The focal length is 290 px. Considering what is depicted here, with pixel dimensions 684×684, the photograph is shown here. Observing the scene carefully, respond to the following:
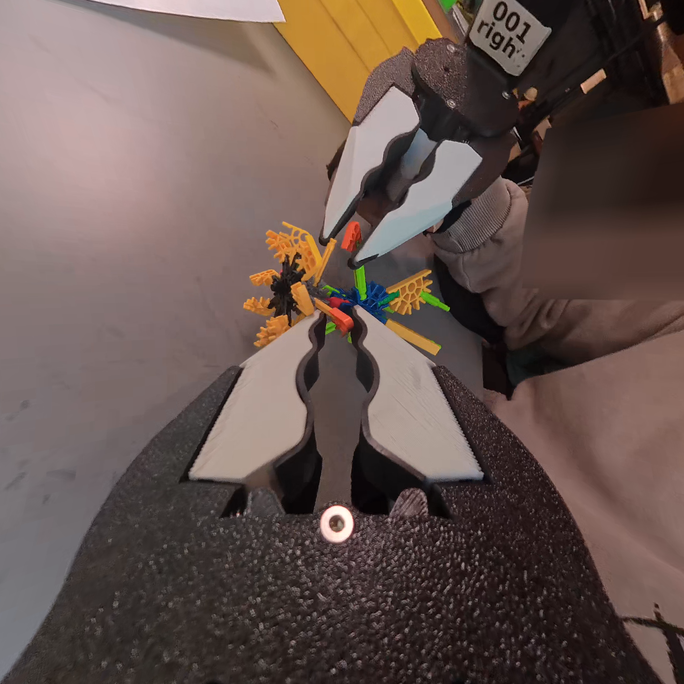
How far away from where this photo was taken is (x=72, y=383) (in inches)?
4.42

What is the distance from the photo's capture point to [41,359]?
0.108 metres

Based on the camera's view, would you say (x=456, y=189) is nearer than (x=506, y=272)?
Yes

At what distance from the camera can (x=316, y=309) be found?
5.23 inches

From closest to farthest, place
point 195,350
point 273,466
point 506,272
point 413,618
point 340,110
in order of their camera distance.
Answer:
point 413,618 < point 273,466 < point 195,350 < point 506,272 < point 340,110

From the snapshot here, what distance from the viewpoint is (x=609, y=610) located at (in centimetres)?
4.5

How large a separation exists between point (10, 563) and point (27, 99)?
193mm

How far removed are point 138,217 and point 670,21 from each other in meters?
4.822

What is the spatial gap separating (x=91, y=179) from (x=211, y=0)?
0.656 feet

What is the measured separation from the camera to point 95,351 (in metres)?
0.120

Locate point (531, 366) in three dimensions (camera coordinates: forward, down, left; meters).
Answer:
(0.405, 0.034, -0.268)

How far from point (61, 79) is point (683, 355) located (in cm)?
47.6

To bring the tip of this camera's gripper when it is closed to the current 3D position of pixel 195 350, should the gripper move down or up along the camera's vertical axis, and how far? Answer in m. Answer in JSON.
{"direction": "down", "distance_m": 0.019}

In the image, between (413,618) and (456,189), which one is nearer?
(413,618)

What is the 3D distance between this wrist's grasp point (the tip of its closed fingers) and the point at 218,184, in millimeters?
129

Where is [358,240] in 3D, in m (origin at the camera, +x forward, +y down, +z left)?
(0.149, -0.053, -0.009)

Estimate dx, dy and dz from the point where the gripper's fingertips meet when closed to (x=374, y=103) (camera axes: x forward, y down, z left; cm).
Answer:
(0.3, -11.5, -1.8)

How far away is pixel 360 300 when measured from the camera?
6.10 inches

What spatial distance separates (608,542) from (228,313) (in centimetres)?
29.8

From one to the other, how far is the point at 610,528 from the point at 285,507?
0.233 metres

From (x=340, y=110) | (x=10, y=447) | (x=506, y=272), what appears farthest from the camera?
(x=340, y=110)

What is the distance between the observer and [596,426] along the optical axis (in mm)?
252

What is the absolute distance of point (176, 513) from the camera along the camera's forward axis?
0.057 m

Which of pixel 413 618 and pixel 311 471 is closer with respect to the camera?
pixel 413 618

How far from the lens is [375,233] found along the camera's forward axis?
0.464ft

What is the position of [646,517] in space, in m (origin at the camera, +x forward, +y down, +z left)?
(0.198, 0.121, -0.210)

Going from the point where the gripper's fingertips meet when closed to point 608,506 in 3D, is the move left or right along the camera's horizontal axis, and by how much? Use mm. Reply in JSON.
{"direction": "right", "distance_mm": 199}
